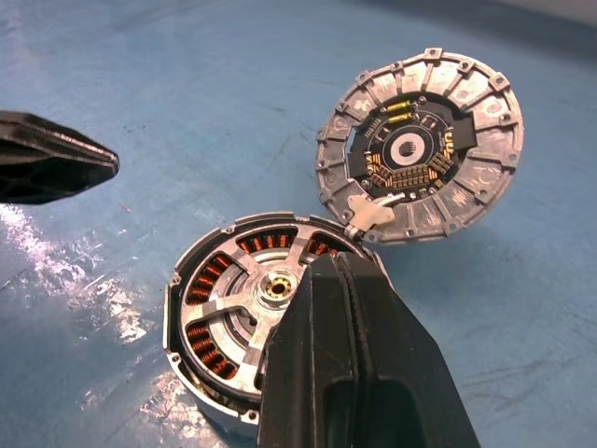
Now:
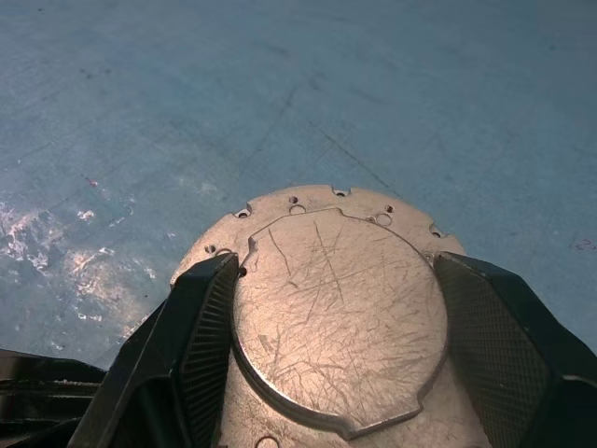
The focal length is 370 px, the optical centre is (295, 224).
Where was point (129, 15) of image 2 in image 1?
[162, 85]
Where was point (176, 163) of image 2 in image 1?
[190, 196]
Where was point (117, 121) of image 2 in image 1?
[148, 165]
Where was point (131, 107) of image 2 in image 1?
[159, 154]
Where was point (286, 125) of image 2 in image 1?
[278, 167]
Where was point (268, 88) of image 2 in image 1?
[266, 138]
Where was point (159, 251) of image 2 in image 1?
[172, 259]
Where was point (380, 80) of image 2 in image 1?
hidden
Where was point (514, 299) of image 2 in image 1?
on the gripper
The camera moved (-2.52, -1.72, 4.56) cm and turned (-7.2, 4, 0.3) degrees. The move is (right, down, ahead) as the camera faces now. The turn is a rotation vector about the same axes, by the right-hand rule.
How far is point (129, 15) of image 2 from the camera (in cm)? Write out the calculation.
In image 1: (162, 85)
Lens distortion: small
Corrected for the turn = (162, 85) rotated by (7.2, -4, -0.3) degrees = (122, 25)
Parallax in y = 25 − 15 = 10 px
Pixels from centre = 25 − 224 = -199 px
Depth = (focal length × move down − pixels from centre × move ahead) ÷ parallax = (370 × (-1.72) − (-199) × 4.56) ÷ 10 = (-636.4 − (-907.44)) ÷ 10 = 271.04 ÷ 10 = 27.1 cm
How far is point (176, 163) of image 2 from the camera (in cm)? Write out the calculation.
In image 1: (190, 196)
Lens distortion: small
Corrected for the turn = (190, 196) rotated by (7.2, -4, -0.3) degrees = (159, 148)
Parallax in x = 159 − 176 = -17 px
Pixels from centre = 159 − 295 = -136 px
Depth = (focal length × move right − pixels from centre × move ahead) ÷ parallax = (370 × (-2.52) − (-136) × 4.56) ÷ (-17) = (-932.4 − (-620.16)) ÷ (-17) = -312.24 ÷ (-17) = 18.4 cm
